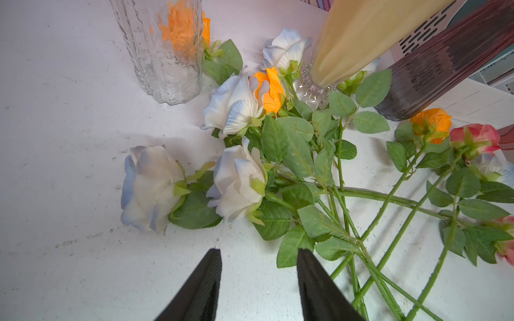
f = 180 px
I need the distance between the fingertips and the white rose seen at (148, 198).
Approximately 0.10 meters
